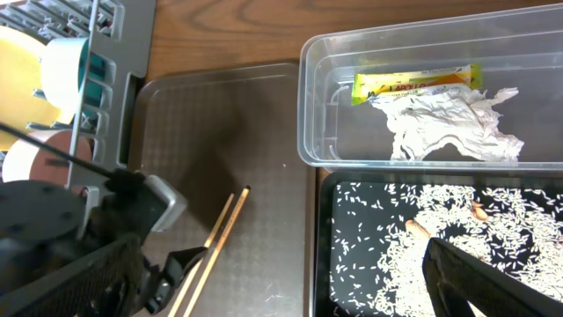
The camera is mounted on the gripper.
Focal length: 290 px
Query: Say whether the arm needs to shift left or right to align with the black tray near (546, 183).
Result: The side of the gripper that the black tray near (546, 183) is on is the right.
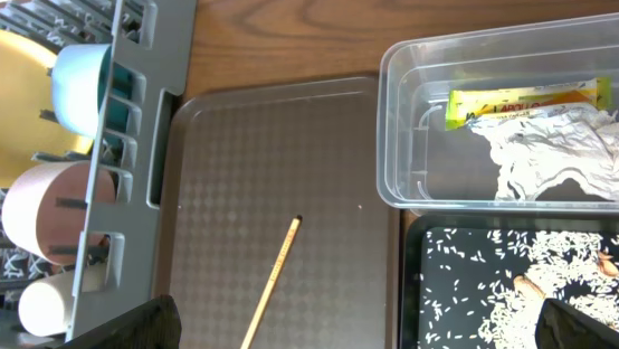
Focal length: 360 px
Query: Say whether the arm needs to shift left or right to align with the black tray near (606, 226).
Result: The side of the gripper that the black tray is on is the right.
